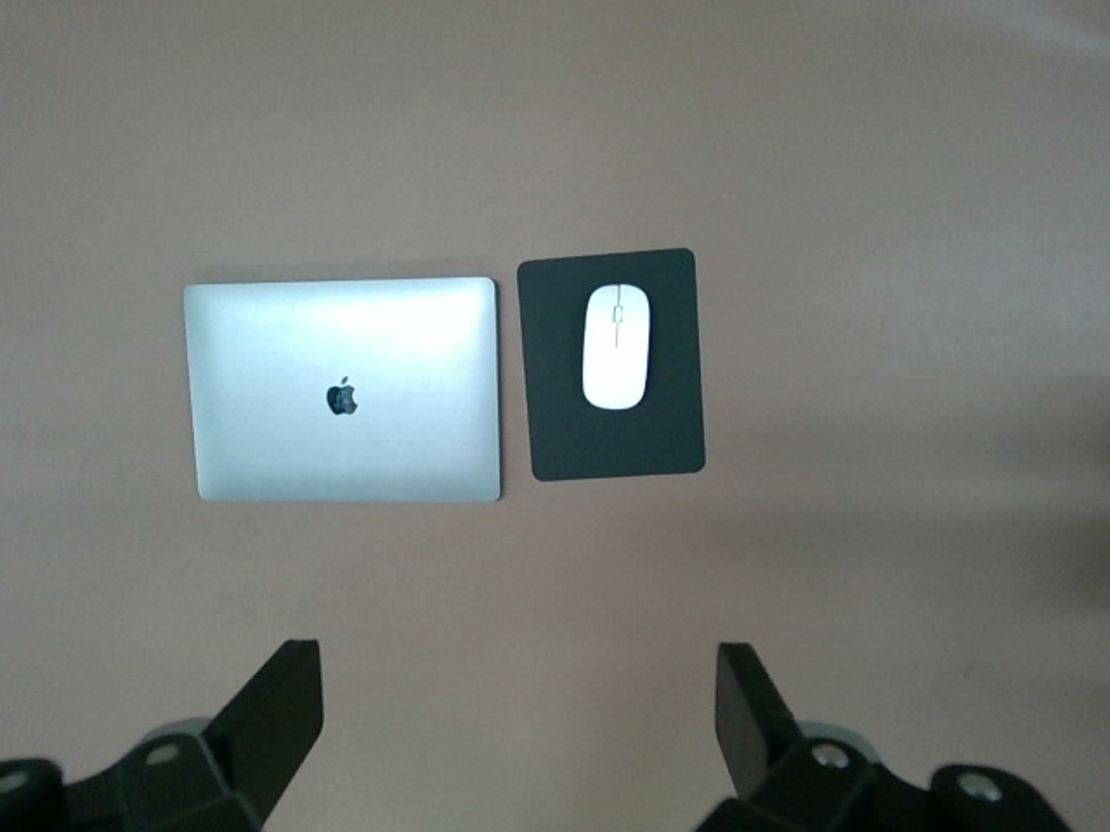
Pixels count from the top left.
I'm curious how wide the mouse near <618, 311> is.
1. 5.8 cm 2. 12.0 cm 3. 24.7 cm
Answer:
1
What's the laptop near <344, 390>'s width?
1. 21.0 cm 2. 76.7 cm 3. 40.2 cm
Answer:
1
The laptop near <344, 390> is how far from the camera?
1. 64.4 cm 2. 13.9 cm 3. 138.6 cm 4. 29.9 cm
Answer:
1
